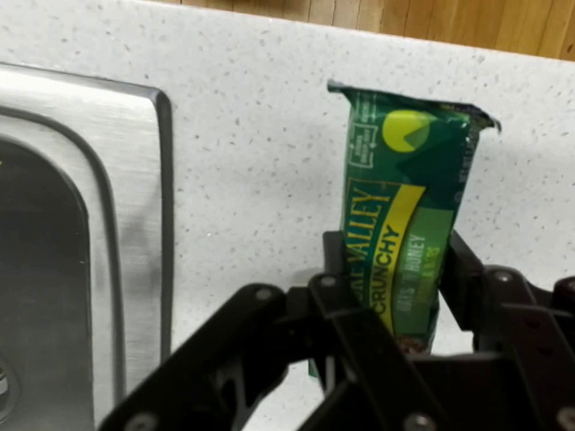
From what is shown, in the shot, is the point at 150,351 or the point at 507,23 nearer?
the point at 150,351

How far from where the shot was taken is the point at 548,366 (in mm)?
84

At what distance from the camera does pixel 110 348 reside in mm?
296

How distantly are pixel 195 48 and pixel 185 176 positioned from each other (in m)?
0.07

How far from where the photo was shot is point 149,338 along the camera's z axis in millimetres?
294

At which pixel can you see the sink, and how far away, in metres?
[133,149], 0.254 metres

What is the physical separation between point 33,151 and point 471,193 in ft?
0.86

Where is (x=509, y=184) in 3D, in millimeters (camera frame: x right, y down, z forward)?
(144, -20, 278)

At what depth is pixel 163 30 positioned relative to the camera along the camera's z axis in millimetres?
240

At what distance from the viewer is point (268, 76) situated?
9.83 inches

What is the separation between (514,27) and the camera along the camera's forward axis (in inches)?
45.48

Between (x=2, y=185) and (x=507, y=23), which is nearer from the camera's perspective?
(x=2, y=185)

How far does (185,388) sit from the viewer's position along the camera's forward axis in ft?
0.29

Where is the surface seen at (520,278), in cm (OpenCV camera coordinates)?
(6.9, 1.8, 12.6)

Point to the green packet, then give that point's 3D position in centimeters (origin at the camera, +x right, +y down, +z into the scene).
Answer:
[402,185], at (3.7, -0.9, 13.7)

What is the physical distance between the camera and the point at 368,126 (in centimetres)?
13.3

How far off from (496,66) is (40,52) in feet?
0.84

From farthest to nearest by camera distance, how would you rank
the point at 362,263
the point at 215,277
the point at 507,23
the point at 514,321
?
the point at 507,23 → the point at 215,277 → the point at 362,263 → the point at 514,321

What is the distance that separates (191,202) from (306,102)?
3.59 inches
